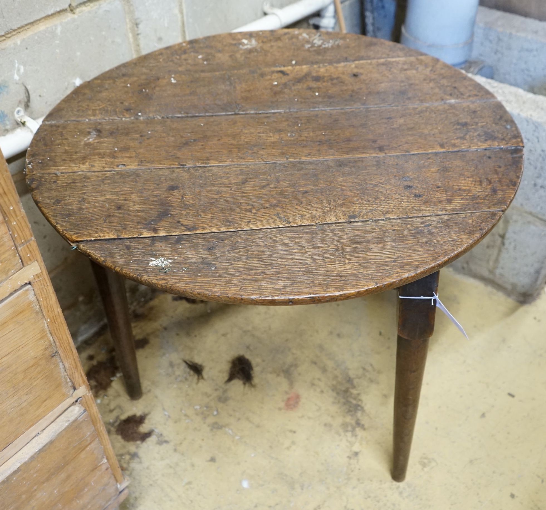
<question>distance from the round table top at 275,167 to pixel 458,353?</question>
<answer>about 0.81 metres</answer>
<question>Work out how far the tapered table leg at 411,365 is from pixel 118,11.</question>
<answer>about 0.97 metres</answer>
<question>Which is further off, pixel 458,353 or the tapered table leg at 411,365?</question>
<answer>pixel 458,353</answer>
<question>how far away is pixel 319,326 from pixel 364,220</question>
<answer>about 0.77 metres</answer>
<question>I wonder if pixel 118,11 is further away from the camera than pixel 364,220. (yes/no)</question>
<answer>yes</answer>
